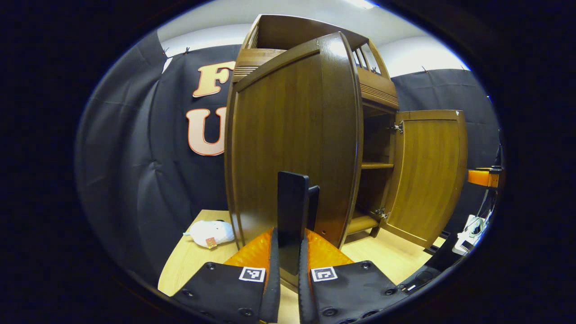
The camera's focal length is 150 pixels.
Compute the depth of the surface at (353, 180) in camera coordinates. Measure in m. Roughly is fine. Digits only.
0.11

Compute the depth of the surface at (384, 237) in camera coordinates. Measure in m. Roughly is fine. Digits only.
0.48

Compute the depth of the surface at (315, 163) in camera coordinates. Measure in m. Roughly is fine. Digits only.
0.15

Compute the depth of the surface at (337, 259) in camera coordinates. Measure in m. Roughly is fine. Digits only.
0.07

